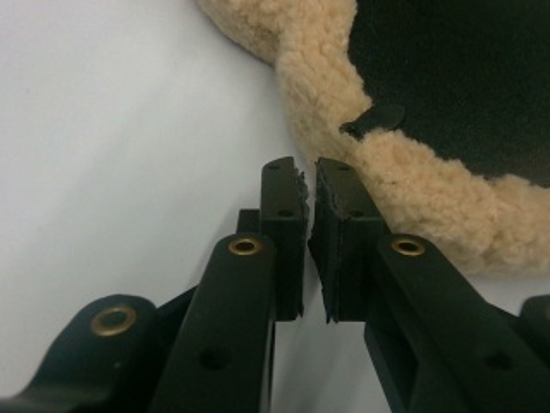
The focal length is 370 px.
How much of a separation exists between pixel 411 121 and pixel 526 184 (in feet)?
0.127

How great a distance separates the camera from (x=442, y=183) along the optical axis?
0.344 ft

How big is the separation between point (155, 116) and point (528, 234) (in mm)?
124

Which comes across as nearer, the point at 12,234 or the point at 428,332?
the point at 428,332

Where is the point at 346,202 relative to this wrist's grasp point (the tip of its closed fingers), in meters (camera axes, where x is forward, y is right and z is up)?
(-0.024, 0.009, -0.004)

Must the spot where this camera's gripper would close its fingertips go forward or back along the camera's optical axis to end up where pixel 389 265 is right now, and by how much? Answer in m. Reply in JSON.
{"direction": "back", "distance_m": 0.040}

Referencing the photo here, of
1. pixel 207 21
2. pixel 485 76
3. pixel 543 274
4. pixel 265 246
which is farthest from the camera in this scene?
pixel 207 21

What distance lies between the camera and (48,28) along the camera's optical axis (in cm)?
15.0

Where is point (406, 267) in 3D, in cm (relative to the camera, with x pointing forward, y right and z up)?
(6.7, 2.4, -1.1)

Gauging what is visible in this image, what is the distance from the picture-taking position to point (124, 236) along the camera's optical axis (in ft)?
0.375

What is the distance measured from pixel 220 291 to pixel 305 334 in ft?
0.164

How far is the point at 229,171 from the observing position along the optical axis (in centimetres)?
12.5

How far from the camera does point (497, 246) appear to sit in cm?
10.2

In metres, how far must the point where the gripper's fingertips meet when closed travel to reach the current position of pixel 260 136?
0.033

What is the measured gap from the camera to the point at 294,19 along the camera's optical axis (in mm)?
120

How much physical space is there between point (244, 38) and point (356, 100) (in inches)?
2.20

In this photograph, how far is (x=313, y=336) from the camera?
0.341 ft

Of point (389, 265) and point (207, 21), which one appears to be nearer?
point (389, 265)

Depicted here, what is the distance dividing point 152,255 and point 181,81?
0.068 meters

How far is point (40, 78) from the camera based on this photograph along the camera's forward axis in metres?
0.139

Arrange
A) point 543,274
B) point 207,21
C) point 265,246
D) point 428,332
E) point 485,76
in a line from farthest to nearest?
point 207,21
point 485,76
point 543,274
point 265,246
point 428,332

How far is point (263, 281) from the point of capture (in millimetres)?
65

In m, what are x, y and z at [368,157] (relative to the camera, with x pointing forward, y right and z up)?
(0.105, 0.027, 0.014)

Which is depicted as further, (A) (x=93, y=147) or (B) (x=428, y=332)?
(A) (x=93, y=147)

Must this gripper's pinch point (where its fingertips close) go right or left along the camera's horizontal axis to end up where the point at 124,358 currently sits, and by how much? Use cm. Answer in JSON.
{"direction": "left", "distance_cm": 2.8}

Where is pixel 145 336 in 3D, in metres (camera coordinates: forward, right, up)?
(0.057, -0.020, -0.020)

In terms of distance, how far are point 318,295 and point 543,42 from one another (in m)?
0.124
